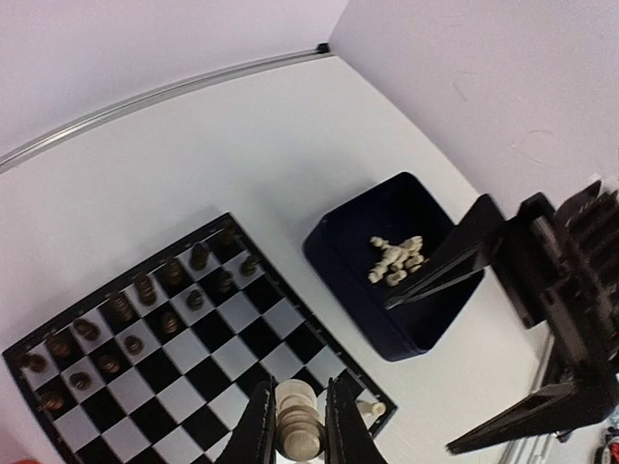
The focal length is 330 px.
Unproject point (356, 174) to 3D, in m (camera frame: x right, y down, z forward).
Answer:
(0.083, -0.077, 0.477)

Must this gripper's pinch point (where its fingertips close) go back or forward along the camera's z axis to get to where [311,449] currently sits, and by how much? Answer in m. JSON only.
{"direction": "back", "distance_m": 0.033}

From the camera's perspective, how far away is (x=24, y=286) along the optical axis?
244mm

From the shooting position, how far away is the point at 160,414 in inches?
9.10

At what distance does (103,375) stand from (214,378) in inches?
3.90

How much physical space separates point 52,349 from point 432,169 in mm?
604

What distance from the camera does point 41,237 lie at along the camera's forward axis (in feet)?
0.898

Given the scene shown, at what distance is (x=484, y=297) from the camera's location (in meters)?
0.451

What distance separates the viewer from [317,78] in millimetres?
573

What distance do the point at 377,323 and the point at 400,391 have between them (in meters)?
0.094

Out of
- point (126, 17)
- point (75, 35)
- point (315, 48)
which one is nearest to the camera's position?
point (75, 35)

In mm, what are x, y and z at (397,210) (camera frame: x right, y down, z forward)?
(141, -24, 466)

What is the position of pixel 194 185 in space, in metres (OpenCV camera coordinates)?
(-0.124, -0.049, 0.373)

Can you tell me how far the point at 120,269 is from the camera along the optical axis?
29.5 cm

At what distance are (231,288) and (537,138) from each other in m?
0.563

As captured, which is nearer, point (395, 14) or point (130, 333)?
point (130, 333)

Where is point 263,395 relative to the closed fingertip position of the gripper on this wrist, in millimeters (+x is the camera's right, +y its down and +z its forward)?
(-10, -7, -12)

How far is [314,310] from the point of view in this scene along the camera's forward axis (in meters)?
0.347

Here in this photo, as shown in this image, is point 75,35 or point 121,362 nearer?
point 121,362

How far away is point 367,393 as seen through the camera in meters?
0.304

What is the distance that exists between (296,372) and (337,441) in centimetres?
24.8

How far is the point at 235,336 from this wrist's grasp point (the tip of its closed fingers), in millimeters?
212

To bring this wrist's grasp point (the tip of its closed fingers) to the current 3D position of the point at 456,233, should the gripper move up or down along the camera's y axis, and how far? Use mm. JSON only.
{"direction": "up", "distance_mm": 49}

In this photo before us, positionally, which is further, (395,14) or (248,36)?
(395,14)

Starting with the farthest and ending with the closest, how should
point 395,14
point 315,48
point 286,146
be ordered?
point 315,48, point 395,14, point 286,146

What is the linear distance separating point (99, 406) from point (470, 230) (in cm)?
30.4

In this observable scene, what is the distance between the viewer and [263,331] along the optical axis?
302 mm
